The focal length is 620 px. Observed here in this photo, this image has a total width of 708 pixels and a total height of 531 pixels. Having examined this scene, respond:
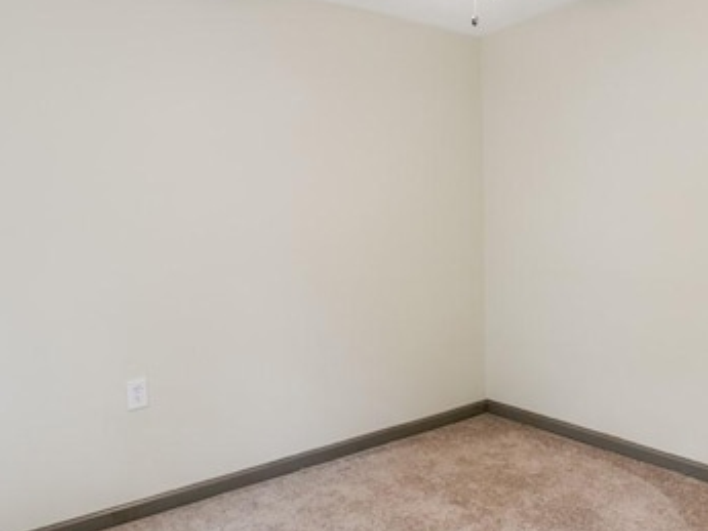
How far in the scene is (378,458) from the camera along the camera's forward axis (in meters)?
3.21

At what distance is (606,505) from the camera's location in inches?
97.8

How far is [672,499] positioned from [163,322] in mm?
2235

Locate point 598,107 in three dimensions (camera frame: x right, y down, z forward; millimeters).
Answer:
(1224, -792, 2913)

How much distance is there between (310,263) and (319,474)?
0.99 meters

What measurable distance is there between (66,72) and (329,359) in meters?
1.70

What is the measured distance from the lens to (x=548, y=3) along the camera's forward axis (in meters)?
2.97

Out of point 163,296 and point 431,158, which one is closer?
point 163,296

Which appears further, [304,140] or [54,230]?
[304,140]

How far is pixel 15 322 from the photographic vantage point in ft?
8.26

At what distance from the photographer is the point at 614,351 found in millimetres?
2964

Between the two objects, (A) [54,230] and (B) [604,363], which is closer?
(A) [54,230]

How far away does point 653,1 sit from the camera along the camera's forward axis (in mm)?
2581

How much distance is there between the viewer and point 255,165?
2946 mm

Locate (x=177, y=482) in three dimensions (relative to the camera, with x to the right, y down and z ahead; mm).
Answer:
(-717, 904, 2878)

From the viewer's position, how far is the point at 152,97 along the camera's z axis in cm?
270

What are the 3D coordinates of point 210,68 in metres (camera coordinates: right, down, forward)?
(-0.62, -0.87, 2.80)

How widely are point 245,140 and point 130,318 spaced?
0.90 meters

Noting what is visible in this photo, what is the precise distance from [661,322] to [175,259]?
2.18 m

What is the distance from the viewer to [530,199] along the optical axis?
11.1 ft

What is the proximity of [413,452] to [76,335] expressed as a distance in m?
1.65
